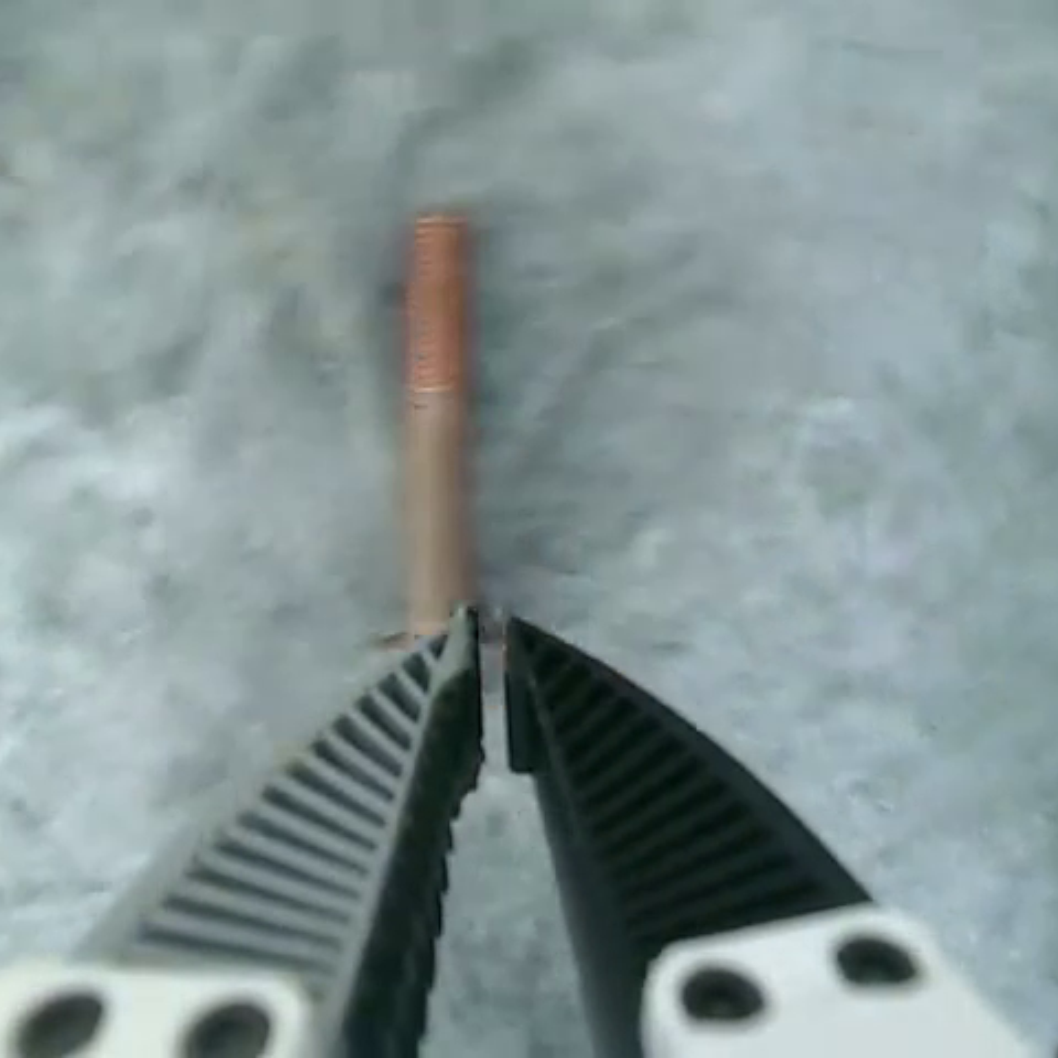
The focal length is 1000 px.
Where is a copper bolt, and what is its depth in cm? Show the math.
Pixel: (433, 419)
Edge pixels: (404, 427), (470, 427)
Apparent span = 470 - 404 = 66 px
Real span ~ 1.0 cm
Depth = focal length * real span / apparent span = 1000 * 1.0 / 66 = 15.2 cm
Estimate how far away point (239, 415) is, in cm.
15.4
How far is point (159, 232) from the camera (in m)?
0.152
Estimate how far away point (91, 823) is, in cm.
16.8
